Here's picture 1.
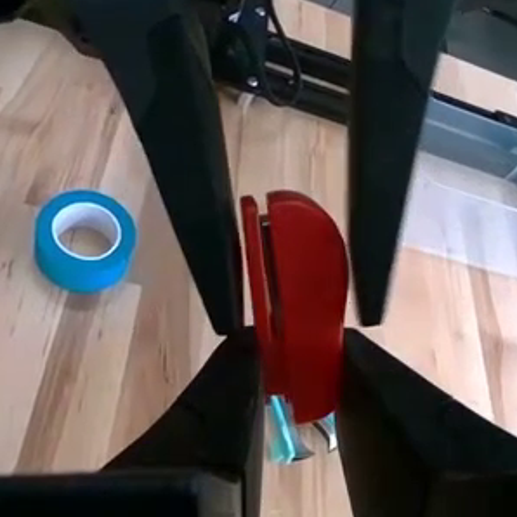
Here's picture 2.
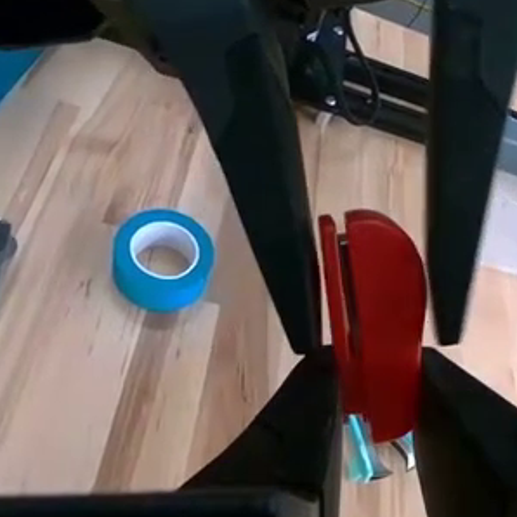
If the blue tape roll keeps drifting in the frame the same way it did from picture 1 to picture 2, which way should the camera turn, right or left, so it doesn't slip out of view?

Right.

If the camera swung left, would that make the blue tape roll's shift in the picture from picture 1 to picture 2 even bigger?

Yes.

